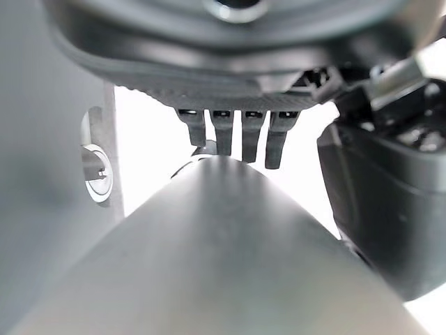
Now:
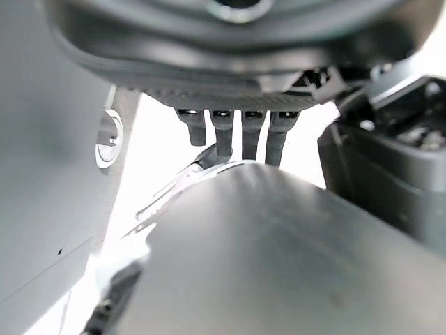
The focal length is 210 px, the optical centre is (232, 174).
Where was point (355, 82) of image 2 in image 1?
on the gripper
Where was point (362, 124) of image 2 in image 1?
on the gripper
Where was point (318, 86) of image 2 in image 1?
on the gripper
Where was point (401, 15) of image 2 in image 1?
on the gripper
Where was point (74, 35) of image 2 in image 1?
on the gripper
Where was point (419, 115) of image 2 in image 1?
on the gripper
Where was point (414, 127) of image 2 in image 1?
on the gripper
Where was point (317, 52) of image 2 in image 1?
on the gripper
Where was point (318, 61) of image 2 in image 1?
on the gripper
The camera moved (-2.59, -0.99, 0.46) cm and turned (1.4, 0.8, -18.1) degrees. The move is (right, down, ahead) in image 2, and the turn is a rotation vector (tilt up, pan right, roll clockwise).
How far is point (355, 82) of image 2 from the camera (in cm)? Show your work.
Same point in image 1: it moves with the camera, so can't triangulate
Estimated depth ~ 5.8 cm
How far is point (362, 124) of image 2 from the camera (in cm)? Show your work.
Same point in image 1: it moves with the camera, so can't triangulate
Estimated depth ~ 6.3 cm
